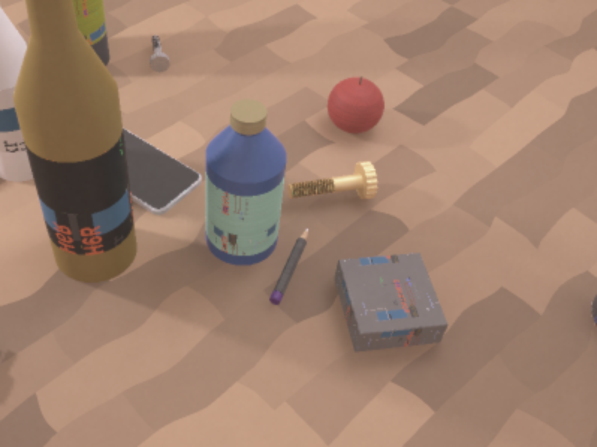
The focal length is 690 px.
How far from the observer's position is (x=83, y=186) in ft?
1.755

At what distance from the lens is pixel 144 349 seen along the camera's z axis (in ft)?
1.921

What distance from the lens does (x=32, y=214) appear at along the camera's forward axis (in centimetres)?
67.2

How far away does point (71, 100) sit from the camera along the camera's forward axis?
48.2cm

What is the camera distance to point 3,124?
64.3 centimetres

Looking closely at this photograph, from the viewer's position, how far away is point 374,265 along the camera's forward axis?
63.3 centimetres

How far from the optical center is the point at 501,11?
1.009m

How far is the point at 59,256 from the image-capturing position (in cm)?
61.0

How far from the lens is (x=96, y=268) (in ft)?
2.006

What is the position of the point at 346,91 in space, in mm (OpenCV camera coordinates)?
(52, -144, 759)
